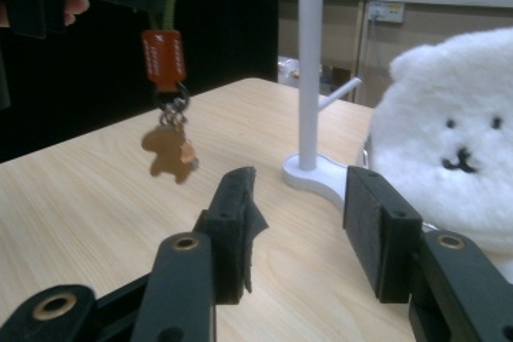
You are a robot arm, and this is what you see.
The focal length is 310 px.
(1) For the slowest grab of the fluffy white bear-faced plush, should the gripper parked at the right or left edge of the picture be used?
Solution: left
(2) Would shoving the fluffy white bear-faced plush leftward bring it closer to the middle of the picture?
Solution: yes
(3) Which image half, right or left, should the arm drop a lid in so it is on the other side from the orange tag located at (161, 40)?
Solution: right
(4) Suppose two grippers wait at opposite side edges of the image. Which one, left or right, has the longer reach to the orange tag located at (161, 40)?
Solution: right
